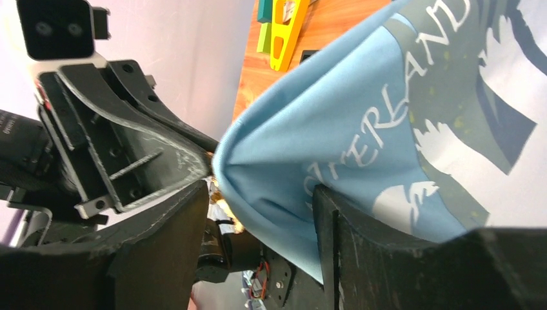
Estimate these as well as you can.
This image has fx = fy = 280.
which one closer to camera, the spot at pixel (231,235) or the spot at pixel (203,144)?
[A] the spot at pixel (203,144)
[B] the spot at pixel (231,235)
Answer: [A]
In this picture, how far from the camera is the spot at pixel (206,75)?
[A] 258.0 centimeters
[B] 128.9 centimeters
[C] 32.2 centimeters
[D] 64.4 centimeters
Answer: [D]
Which lies at the greater depth: the spot at pixel (278,216) or the spot at pixel (144,183)?
[A] the spot at pixel (278,216)
[B] the spot at pixel (144,183)
Answer: [B]
distance camera the spot at pixel (67,220)
[A] 81.4 centimeters
[B] 45.1 centimeters
[C] 146.9 centimeters
[D] 24.9 centimeters
Answer: [D]
Depth reading at the spot at pixel (246,64)?
[A] 42.7 centimeters
[B] 59.8 centimeters
Answer: [B]
